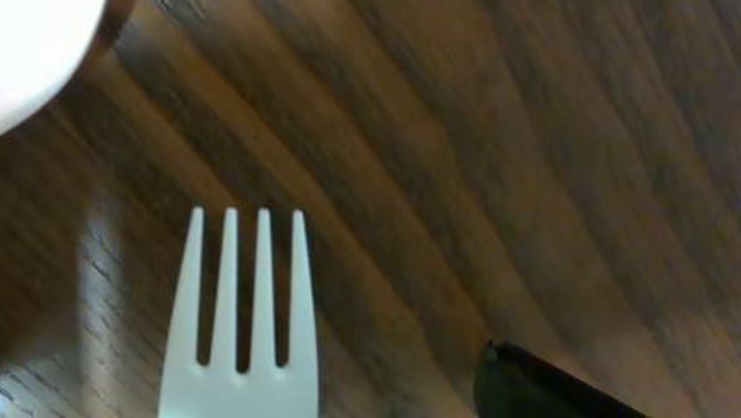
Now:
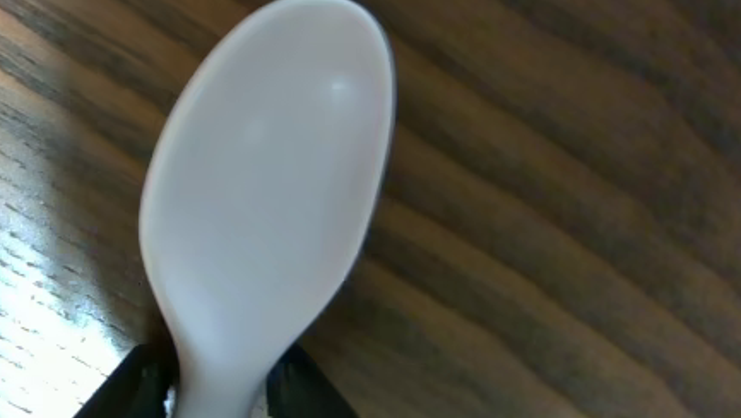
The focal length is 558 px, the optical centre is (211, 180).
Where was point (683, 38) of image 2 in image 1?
out of view
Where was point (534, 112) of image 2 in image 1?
[367, 2]
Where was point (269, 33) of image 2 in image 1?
out of view
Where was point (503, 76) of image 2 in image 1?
out of view
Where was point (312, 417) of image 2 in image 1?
on the gripper
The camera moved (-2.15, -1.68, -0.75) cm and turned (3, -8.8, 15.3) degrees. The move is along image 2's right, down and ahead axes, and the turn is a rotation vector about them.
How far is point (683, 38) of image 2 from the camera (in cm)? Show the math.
In image 1: out of view, so can't triangulate
Depth ≈ 7.8 cm
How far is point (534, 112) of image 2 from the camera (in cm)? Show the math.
In image 1: (367, 2)
Lens distortion: small
Corrected for the turn = (367, 2) rotated by (-3, 8.8, -15.3) degrees = (408, -22)
Parallax in y = -22 − 112 = -134 px
Pixels from centre = -22 − 180 = -202 px
Depth = (focal length × move down − pixels from centre × move ahead) ÷ parallax = (558 × (-1.68) − (-202) × (-0.75)) ÷ (-134) = (-937.44 − 151.5) ÷ (-134) = -1088.94 ÷ (-134) = 8.1 cm
